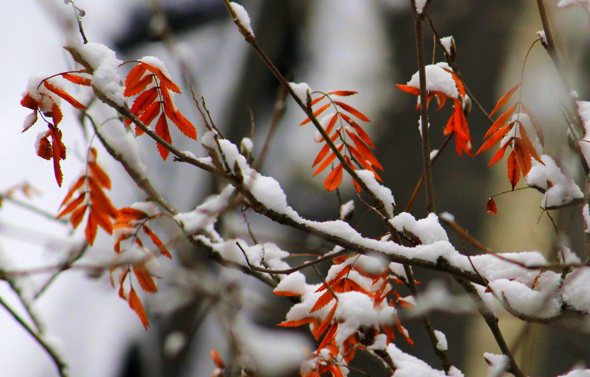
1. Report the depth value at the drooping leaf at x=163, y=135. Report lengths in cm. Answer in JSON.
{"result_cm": 44.1}
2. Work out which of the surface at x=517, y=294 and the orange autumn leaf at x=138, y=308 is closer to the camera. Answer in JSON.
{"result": "surface at x=517, y=294"}
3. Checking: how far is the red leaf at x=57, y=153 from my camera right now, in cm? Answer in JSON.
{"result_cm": 41.1}
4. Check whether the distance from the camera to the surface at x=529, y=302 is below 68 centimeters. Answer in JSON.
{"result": true}
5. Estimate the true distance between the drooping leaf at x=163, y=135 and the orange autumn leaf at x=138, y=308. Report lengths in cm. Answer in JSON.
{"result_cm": 18.6}
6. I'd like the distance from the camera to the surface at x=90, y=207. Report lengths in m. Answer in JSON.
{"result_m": 0.532}
